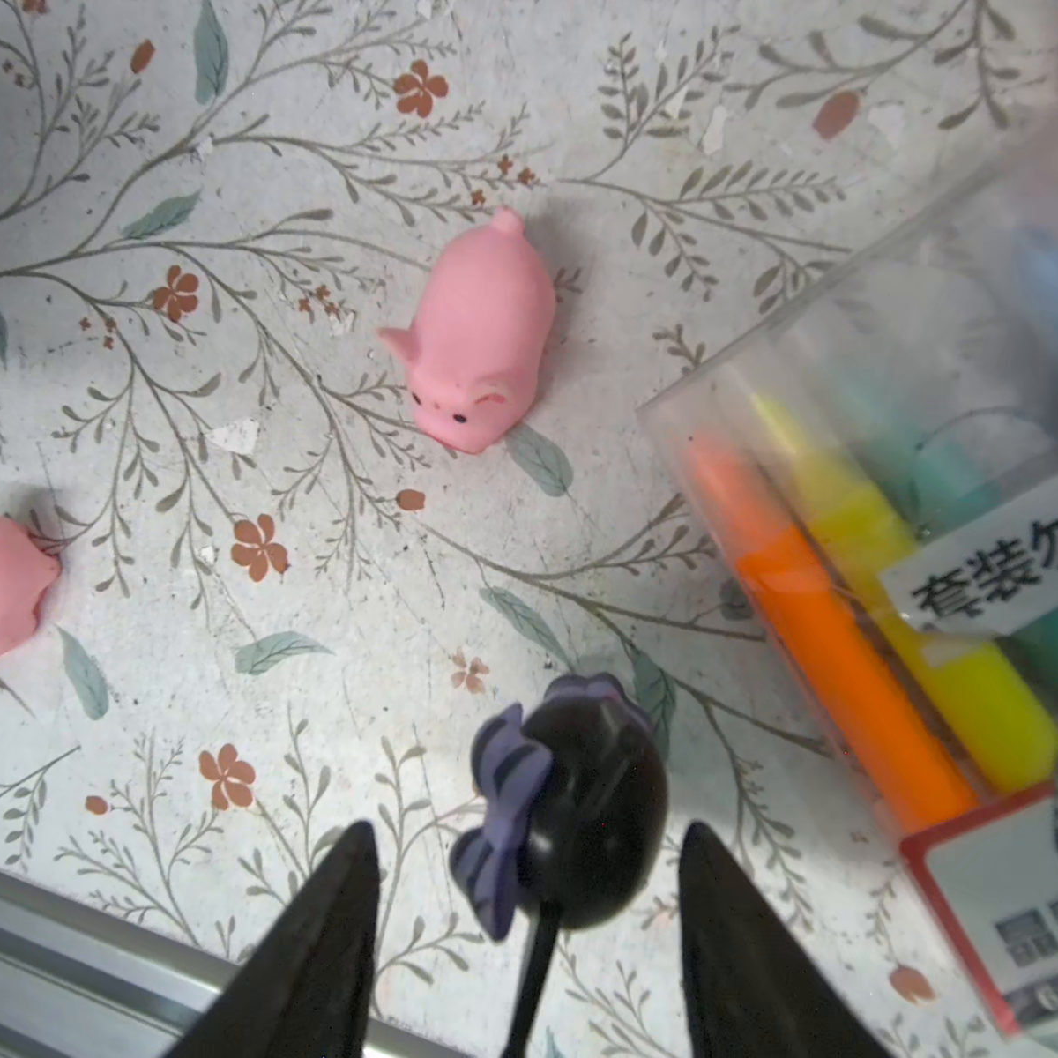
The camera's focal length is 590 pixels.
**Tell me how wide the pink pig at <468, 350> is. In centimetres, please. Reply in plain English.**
Around 3.0 cm across.

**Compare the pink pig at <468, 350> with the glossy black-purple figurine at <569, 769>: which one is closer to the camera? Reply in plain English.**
Pretty sure it's the glossy black-purple figurine.

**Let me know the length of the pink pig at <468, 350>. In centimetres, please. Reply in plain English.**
close to 4.3 cm

